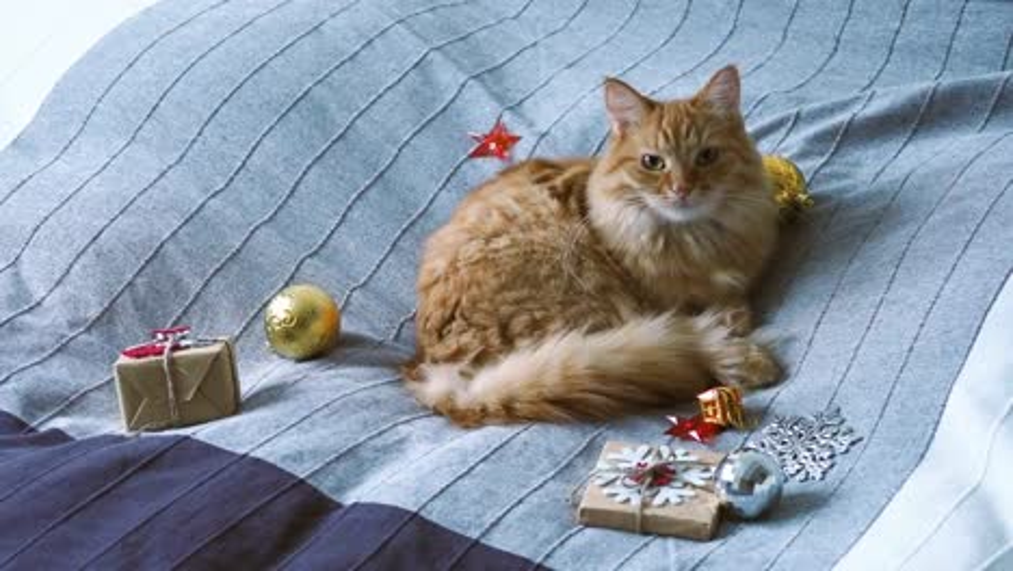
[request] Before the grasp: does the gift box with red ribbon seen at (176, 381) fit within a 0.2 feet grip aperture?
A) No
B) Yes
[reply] A
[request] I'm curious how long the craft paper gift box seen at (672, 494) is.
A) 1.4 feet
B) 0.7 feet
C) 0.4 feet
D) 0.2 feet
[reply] C
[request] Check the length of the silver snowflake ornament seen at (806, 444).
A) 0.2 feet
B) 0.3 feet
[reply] B
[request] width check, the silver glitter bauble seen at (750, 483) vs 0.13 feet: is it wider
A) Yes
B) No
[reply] A
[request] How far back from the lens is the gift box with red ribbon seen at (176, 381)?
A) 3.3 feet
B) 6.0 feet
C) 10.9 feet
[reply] B
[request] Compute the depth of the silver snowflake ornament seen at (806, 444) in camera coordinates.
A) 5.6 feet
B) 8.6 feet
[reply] A
